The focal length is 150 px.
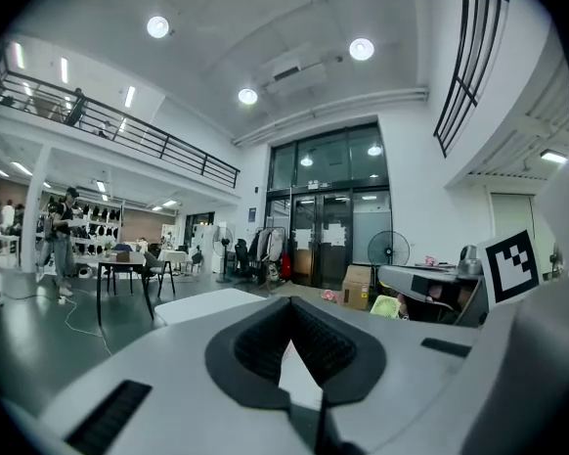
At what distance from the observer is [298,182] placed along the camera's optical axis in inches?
204.66

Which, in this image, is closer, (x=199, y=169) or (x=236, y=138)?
(x=199, y=169)

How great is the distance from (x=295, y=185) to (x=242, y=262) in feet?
10.609

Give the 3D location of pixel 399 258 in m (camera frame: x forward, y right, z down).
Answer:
(3.022, 2.788, 0.772)

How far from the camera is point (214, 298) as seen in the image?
960 mm

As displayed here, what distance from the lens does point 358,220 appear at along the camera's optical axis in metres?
3.966

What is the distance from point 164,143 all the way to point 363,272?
679.3 centimetres

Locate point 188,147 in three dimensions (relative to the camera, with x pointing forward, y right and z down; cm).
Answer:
(428.0, -335.5, -276.9)

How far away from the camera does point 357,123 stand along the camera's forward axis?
4065mm

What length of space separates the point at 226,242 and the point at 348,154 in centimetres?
485.6

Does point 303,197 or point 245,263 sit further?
point 303,197

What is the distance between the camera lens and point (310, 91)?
4204 millimetres

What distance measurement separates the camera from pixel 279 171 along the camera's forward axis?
5.771m

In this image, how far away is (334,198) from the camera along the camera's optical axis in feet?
14.333

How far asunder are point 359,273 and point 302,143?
16.399 ft

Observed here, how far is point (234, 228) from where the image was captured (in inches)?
236.70

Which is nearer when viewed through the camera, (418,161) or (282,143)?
(418,161)

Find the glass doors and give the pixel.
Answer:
(334,236)
